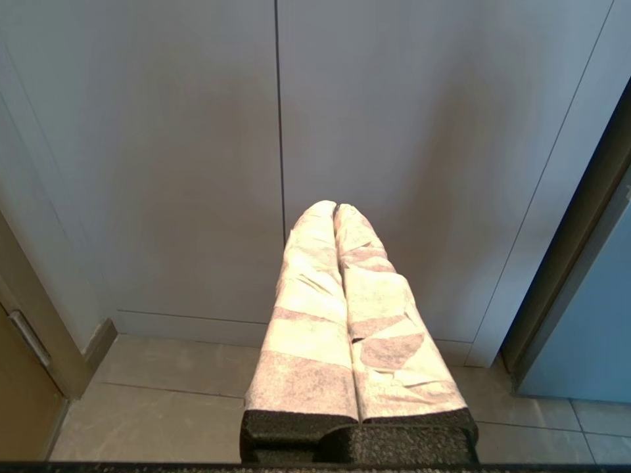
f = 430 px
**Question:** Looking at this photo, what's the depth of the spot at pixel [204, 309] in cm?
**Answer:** 110.3 centimeters.

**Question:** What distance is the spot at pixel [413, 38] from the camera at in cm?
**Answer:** Depth: 65.0 centimeters.

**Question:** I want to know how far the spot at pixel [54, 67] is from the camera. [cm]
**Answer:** 70.6 centimeters, roughly.

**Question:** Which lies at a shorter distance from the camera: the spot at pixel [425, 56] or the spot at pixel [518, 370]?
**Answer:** That's the spot at pixel [425, 56].

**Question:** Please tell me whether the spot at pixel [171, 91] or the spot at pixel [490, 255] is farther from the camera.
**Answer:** The spot at pixel [490, 255] lies farther out.

